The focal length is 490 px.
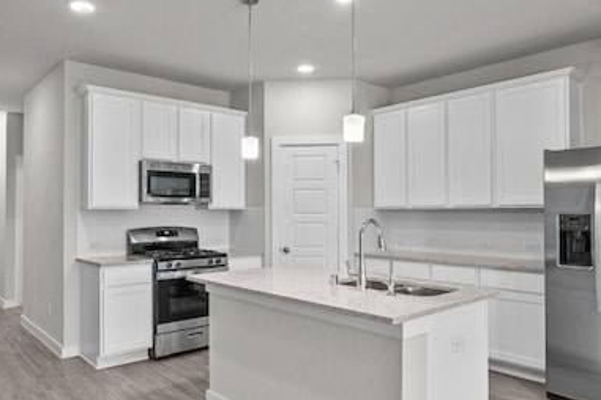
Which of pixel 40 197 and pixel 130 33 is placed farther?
pixel 40 197

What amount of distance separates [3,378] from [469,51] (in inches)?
193

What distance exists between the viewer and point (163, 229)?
5.31 m

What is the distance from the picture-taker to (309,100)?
17.9 feet

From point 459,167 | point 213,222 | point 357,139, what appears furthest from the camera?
point 213,222

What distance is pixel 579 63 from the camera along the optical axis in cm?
429

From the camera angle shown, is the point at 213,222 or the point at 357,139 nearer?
the point at 357,139

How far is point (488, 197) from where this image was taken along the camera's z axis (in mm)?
4529

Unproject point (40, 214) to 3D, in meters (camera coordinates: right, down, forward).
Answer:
(-2.80, 0.16, 5.30)

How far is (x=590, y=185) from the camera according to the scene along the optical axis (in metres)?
3.36

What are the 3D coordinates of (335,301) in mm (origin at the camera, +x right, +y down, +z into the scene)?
(167, 493, 2402)

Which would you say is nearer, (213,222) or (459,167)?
(459,167)

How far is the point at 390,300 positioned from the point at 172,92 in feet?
12.9

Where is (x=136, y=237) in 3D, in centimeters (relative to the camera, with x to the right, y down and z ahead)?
(-169, 38, 507)

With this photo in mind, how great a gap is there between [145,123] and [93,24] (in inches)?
48.8

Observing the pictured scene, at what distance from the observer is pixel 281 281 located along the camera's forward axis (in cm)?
309

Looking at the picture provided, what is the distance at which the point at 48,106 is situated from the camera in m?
5.20

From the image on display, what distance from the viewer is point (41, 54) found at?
452 cm

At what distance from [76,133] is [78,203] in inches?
26.8

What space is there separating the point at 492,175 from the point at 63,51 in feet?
13.3

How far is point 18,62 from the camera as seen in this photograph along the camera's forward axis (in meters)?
4.76

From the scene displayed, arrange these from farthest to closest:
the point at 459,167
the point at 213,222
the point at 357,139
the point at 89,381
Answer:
the point at 213,222 > the point at 459,167 > the point at 89,381 > the point at 357,139

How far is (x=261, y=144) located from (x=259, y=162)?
21cm
